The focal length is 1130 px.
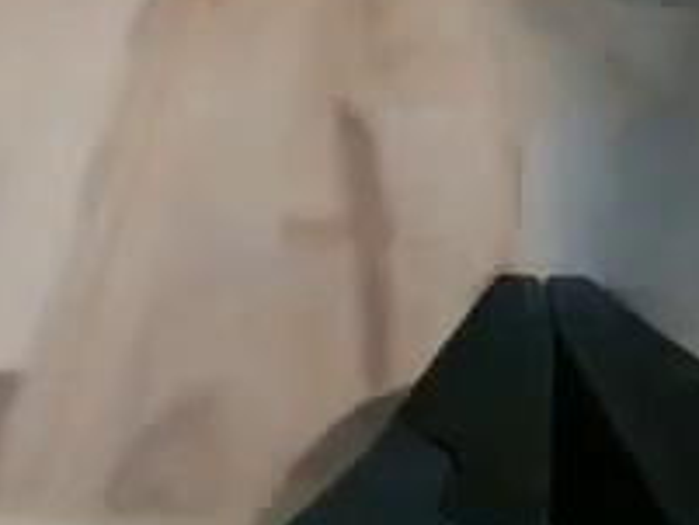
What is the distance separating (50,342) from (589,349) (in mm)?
164

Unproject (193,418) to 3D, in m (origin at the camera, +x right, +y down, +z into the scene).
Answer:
(-0.029, 0.029, 0.220)

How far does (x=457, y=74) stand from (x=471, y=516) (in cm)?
24.6

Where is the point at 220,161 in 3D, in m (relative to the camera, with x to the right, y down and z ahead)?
(-0.030, -0.024, 0.271)

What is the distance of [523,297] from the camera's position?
10.0 centimetres

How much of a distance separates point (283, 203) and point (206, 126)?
1.31 inches

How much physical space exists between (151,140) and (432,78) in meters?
0.076

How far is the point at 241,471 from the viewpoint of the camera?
0.696ft

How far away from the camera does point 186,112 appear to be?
28.3cm

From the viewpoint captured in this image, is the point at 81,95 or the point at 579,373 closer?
the point at 579,373

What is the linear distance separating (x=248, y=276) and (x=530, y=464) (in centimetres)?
17.9

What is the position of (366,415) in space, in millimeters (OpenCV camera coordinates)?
(4, 29, 221)

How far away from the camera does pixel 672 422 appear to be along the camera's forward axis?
2.93 inches

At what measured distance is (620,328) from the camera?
91 mm

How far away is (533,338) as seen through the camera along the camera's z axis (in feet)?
0.295

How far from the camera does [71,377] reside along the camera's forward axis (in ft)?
0.739

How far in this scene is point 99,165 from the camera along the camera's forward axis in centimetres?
26.8

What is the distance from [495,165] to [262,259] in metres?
0.064

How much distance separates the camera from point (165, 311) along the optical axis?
9.38 inches
